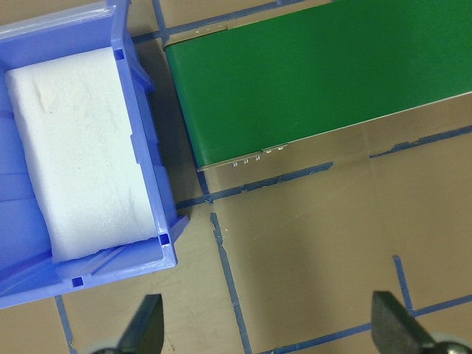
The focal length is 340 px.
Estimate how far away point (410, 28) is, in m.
0.418
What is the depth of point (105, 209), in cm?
45.2
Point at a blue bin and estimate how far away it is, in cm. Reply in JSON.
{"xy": [96, 26], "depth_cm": 40.8}
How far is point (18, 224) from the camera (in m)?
0.415
